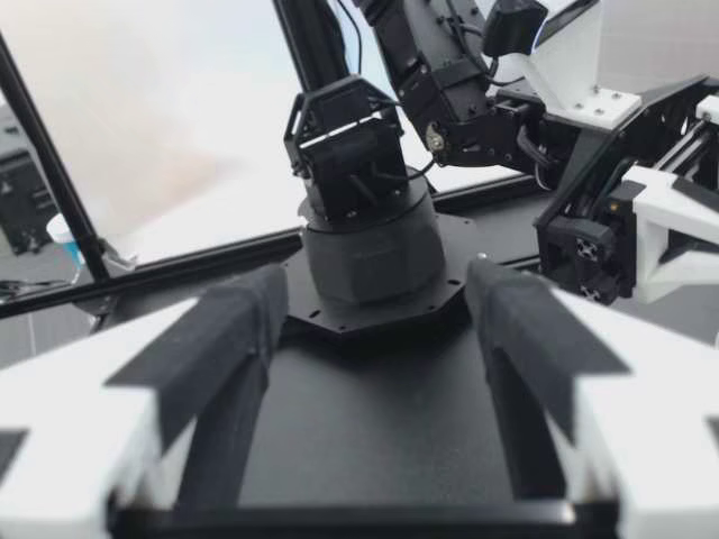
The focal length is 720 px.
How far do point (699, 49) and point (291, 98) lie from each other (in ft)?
1.534

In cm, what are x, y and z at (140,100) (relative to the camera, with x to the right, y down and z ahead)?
(-23.0, -19.3, 76.6)

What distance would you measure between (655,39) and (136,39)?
57.0 centimetres

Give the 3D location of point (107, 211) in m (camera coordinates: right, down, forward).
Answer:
(-0.284, -0.078, 0.816)

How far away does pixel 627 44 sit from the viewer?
813mm

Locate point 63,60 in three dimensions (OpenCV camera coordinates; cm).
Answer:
(-29.8, -22.4, 72.7)

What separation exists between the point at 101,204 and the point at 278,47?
26.6 cm

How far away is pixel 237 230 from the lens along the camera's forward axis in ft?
2.808

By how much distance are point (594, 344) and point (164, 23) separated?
0.742m

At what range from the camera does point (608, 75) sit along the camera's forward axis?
0.832 metres

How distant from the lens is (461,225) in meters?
0.730

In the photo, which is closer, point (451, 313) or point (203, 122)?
point (451, 313)

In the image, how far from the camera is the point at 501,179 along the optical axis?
824 millimetres

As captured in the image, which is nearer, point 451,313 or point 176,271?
point 451,313

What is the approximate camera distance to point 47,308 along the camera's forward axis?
0.828m

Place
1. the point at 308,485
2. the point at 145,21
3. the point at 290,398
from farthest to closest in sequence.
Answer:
the point at 145,21
the point at 290,398
the point at 308,485

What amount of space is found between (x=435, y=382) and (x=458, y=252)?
16.7 centimetres

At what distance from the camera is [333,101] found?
543mm

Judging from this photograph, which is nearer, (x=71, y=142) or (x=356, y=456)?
(x=356, y=456)

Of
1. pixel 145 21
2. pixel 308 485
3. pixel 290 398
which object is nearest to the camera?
pixel 308 485

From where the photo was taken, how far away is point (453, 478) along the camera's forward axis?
0.471 m

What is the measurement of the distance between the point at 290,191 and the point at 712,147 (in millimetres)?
569

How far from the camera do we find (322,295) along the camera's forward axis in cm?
66.4
